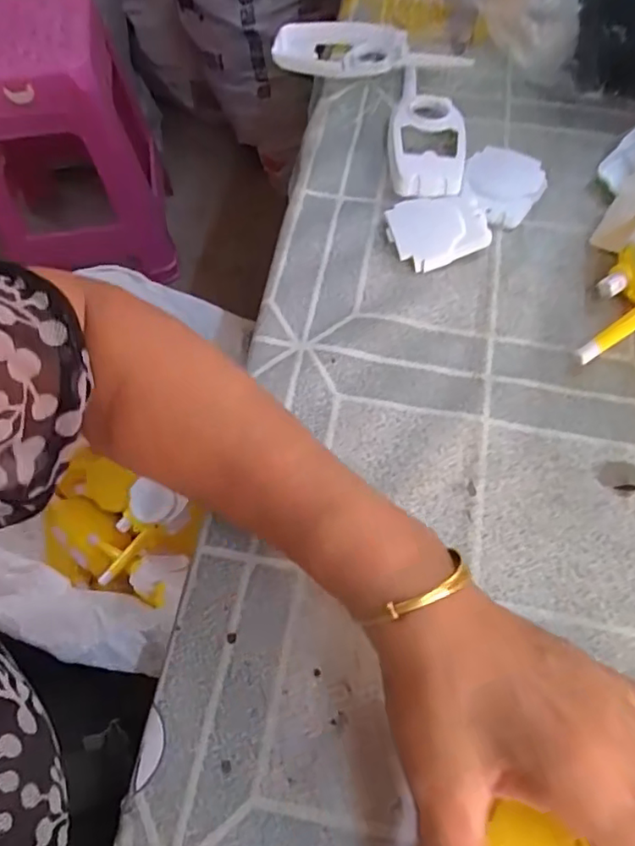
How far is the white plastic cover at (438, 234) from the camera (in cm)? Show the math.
Opposite edges: (386, 234), (492, 234)
Actual size ≈ 7.1 cm
Size in the image = 492 - 386 = 106 px
Focal length ≈ 570 px
Depth = focal length * actual size / size in the image = 570 * 7.1 / 106 = 38.2 cm
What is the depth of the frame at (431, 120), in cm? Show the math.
Opposite edges: (413, 66), (412, 197)
Actual size ≈ 9.5 cm
Size in the image = sqrt((413 - 412)^2 + (197 - 66)^2) = 131 px
Depth = focal length * actual size / size in the image = 570 * 9.5 / 131 = 41.3 cm
